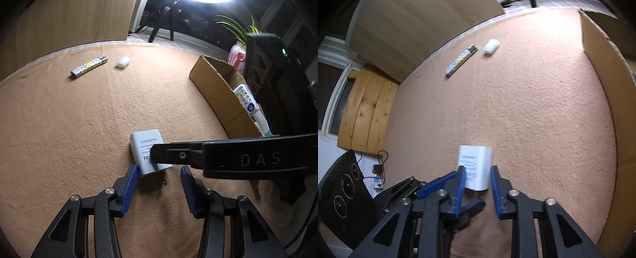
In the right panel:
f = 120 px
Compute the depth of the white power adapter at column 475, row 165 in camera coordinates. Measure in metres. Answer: The white power adapter at column 475, row 165 sits about 0.12 m away.
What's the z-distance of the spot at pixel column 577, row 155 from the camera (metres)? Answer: 0.09 m or so.
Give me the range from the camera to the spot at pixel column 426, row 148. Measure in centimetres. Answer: Its depth is about 22 cm.
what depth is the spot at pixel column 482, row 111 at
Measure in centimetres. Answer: I'd say 16 cm.
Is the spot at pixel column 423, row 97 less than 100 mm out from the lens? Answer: Nope
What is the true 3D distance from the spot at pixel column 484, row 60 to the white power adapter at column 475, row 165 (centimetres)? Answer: Looks like 17 cm.
